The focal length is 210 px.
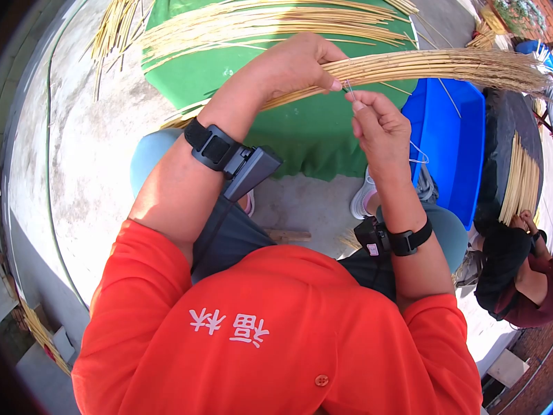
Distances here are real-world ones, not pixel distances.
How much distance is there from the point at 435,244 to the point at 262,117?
1.401 ft

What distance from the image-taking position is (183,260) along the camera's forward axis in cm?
22.2

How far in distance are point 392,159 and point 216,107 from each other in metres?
0.185

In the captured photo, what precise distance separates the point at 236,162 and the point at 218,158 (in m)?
0.026

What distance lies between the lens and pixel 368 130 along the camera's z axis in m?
0.203

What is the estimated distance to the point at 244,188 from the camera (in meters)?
0.225

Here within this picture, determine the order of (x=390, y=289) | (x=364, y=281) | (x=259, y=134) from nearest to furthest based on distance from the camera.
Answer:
(x=390, y=289)
(x=364, y=281)
(x=259, y=134)

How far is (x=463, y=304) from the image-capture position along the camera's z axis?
0.892 metres

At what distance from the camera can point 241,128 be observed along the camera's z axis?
190mm

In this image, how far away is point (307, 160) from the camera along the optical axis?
2.060 ft

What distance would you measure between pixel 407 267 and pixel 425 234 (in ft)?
0.173

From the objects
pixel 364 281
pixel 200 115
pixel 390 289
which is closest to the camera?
pixel 200 115

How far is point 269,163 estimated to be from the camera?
0.694 feet

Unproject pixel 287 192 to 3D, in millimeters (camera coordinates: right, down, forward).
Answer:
(37, -51, 706)

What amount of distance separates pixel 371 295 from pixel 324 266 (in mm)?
114

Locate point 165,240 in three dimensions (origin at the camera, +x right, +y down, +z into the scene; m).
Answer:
(-0.120, 0.035, 0.205)

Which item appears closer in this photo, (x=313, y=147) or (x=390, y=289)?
(x=390, y=289)

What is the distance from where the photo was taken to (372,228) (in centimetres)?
26.6

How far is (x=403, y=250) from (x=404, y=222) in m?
0.043

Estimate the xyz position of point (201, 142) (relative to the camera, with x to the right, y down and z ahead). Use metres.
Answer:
(-0.071, -0.059, 0.183)

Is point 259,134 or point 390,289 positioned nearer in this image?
point 390,289

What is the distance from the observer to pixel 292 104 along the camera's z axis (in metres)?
0.451
